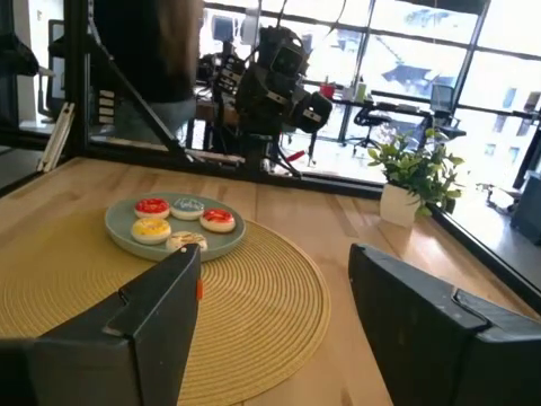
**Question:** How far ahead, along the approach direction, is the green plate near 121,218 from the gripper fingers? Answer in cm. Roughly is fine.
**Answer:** 36 cm

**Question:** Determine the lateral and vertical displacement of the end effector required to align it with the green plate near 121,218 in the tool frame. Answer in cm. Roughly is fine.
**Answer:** Left by 18 cm, down by 14 cm

